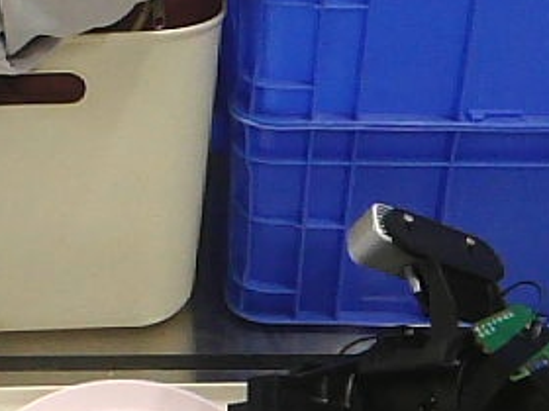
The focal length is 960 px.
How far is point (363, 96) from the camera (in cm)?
61.5
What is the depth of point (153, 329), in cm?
68.8
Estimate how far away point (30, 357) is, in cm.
68.6
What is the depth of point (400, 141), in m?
0.633
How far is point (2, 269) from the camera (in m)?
0.653
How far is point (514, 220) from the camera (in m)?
0.662
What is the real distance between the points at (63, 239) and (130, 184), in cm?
6.0
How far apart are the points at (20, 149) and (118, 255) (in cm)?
10.3
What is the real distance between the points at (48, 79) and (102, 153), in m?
0.060
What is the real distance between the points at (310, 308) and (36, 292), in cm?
19.6
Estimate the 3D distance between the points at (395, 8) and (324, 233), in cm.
16.4
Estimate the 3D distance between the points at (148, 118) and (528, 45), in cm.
24.5
